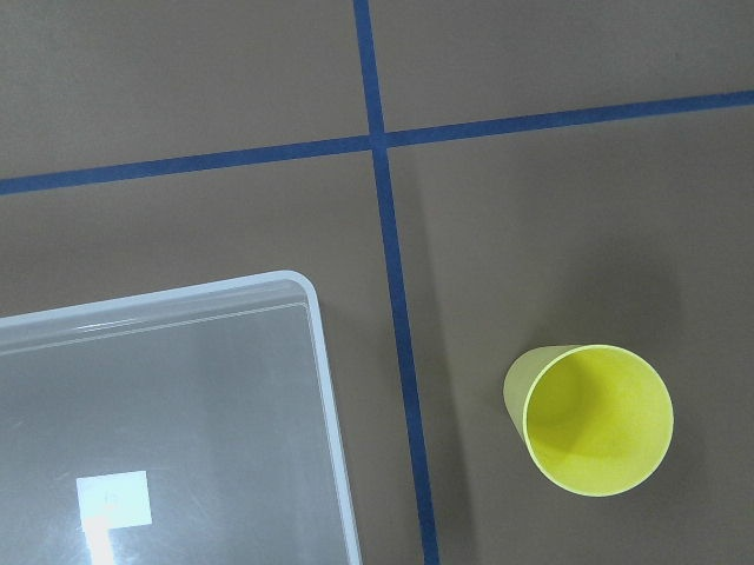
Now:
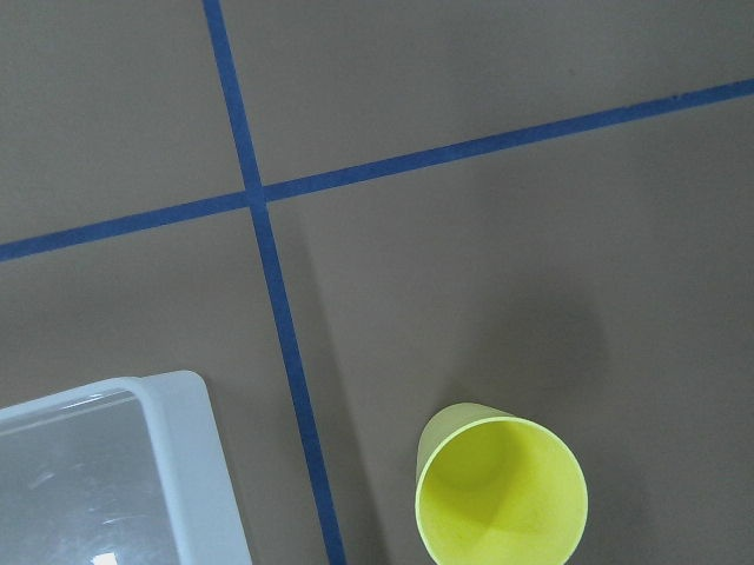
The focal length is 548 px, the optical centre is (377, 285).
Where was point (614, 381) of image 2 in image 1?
[686, 343]
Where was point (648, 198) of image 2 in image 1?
[735, 178]
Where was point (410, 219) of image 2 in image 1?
[516, 176]
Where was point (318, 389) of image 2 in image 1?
[418, 321]
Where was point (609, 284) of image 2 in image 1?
[692, 253]
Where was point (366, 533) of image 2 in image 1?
[448, 455]
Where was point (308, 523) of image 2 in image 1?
[397, 440]
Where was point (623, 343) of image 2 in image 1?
[699, 308]
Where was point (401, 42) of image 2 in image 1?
[523, 13]
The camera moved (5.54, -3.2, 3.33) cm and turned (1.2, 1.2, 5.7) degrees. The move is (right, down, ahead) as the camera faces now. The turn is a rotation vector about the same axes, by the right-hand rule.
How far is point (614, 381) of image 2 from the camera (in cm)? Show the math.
In image 1: (686, 343)
Lens distortion: small
With the camera's turn undone = (686, 343) rotated by (-1.2, -1.2, -5.7) degrees = (676, 324)
Parallax in x = 676 − 614 = 62 px
Pixels from centre = 676 − 377 = 299 px
Depth = (focal length × move right − pixels from centre × move ahead) ÷ parallax = (548 × 5.54 − 299 × 3.33) ÷ 62 = (3035.92 − 995.67) ÷ 62 = 2040.25 ÷ 62 = 32.9 cm
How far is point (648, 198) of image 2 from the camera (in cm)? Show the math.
In image 1: (735, 178)
Lens distortion: small
With the camera's turn undone = (735, 178) rotated by (-1.2, -1.2, -5.7) degrees = (706, 157)
Parallax in x = 706 − 648 = 58 px
Pixels from centre = 706 − 377 = 329 px
Depth = (focal length × move right − pixels from centre × move ahead) ÷ parallax = (548 × 5.54 − 329 × 3.33) ÷ 58 = (3035.92 − 1095.57) ÷ 58 = 1940.35 ÷ 58 = 33.5 cm
